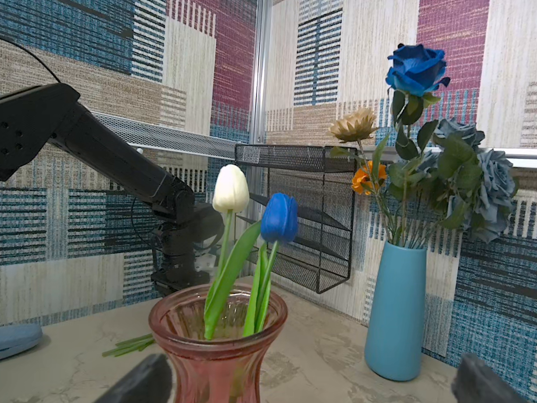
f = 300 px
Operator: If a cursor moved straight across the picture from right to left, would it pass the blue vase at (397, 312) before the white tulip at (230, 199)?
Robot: Yes
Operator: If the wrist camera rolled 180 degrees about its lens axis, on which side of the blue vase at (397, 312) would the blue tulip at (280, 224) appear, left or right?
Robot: Right
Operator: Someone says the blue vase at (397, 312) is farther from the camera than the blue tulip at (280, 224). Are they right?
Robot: Yes
